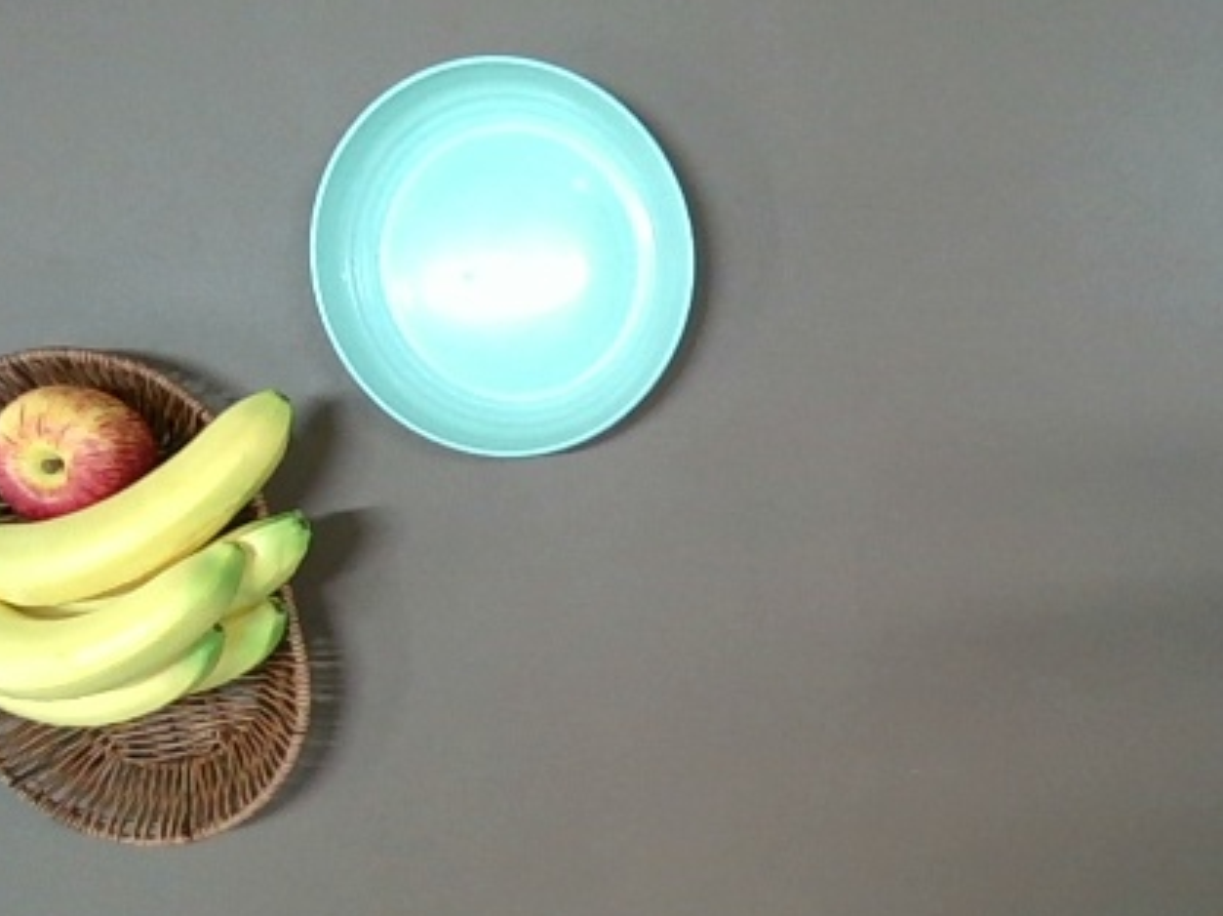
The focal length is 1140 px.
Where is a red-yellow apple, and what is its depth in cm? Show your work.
Pixel: (68, 446)
Endpoints: (38, 390), (94, 502)
Size in the image = sqrt((94 - 38)**2 + (502 - 390)**2) = 125 px
True size ~ 6.1 cm
Depth = focal length * true size / size in the image = 1140 * 6.1 / 125 = 55.6 cm
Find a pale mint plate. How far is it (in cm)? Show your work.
Pixel: (507, 253)
Endpoints: (501, 57), (501, 455)
Size in the image = 455 - 57 = 398 px
True size ~ 19.8 cm
Depth = focal length * true size / size in the image = 1140 * 19.8 / 398 = 56.7 cm
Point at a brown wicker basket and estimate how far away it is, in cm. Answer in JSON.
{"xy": [141, 762], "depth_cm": 65.9}
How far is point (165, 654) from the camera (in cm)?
55.4
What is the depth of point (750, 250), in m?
0.598
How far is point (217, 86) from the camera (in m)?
0.587
